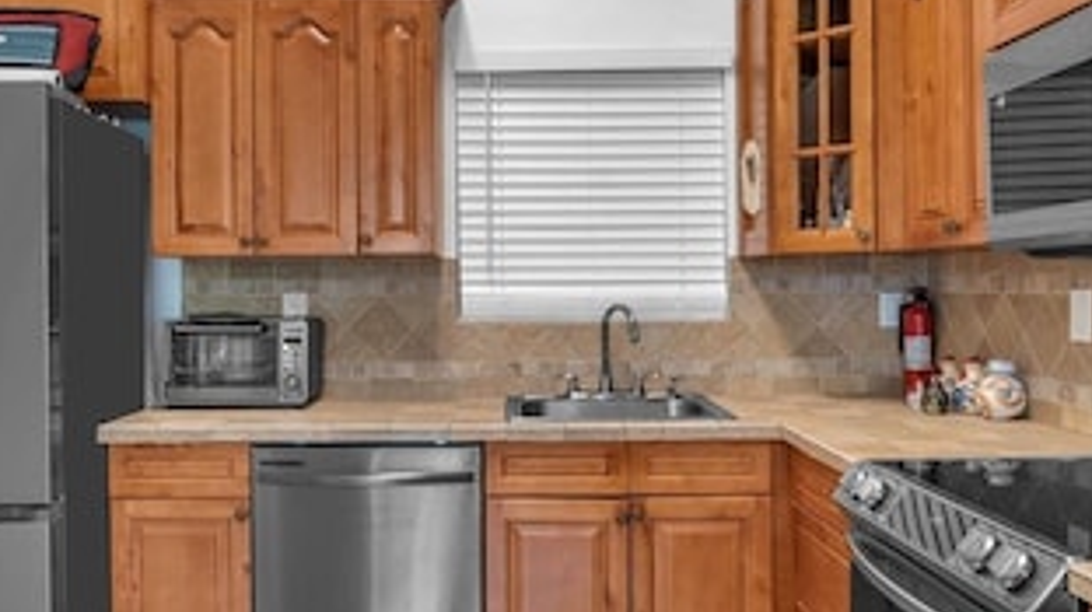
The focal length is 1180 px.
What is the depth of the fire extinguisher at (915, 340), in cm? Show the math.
Edges: (915, 287), (916, 408)
Actual size: about 37.1 cm
Apparent size = sqrt((916 - 915)^2 + (408 - 287)^2) = 121 px
Depth = focal length * actual size / apparent size = 1180 * 37.1 / 121 = 361.8 cm
